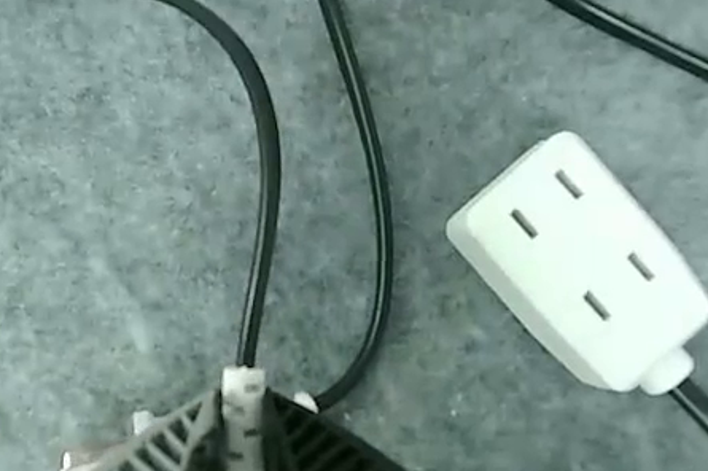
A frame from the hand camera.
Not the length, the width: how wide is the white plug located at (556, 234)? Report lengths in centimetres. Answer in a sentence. The breadth of the white plug located at (556, 234) is about 3.2 centimetres.
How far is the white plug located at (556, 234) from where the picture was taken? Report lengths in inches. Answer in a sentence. The white plug located at (556, 234) sits 5.6 inches from the camera.
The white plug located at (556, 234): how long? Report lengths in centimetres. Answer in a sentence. Measured end to end, the white plug located at (556, 234) is approximately 5.8 centimetres.
